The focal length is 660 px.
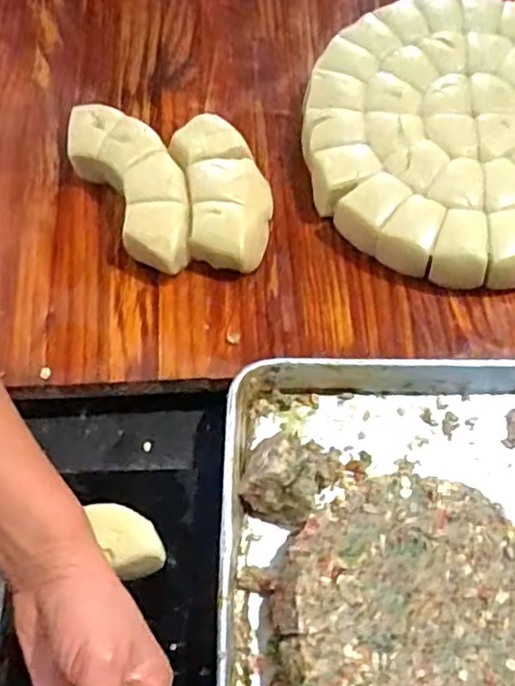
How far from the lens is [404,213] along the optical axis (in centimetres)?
58.0

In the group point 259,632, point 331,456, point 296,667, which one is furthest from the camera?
point 331,456

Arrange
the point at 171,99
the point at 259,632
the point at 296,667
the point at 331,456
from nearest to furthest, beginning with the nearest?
the point at 296,667 < the point at 259,632 < the point at 331,456 < the point at 171,99

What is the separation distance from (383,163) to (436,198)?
5.8cm

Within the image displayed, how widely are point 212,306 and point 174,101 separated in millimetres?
221

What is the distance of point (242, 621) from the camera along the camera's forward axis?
0.492m

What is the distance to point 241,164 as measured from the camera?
0.633 meters

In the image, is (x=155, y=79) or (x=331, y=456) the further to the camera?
(x=155, y=79)

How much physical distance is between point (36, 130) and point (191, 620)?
49.7 centimetres

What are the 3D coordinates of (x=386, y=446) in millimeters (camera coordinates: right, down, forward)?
(113, 91, 564)

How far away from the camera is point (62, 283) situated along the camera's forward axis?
2.030 feet

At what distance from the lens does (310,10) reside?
2.453 feet

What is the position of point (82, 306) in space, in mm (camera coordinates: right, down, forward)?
(-153, -29, 608)

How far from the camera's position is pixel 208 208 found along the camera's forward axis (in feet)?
1.970

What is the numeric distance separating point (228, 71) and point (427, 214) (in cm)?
30.5

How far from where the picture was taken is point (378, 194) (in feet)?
1.932

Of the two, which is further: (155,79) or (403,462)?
(155,79)

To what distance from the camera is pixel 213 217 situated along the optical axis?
598 mm

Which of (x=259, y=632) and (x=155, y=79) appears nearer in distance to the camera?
(x=259, y=632)

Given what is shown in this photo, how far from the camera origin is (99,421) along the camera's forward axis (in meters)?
0.604

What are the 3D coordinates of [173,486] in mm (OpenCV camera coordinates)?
(-71, 123, 560)

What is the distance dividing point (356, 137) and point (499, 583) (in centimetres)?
41.0

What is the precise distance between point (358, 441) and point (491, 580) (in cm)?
16.2
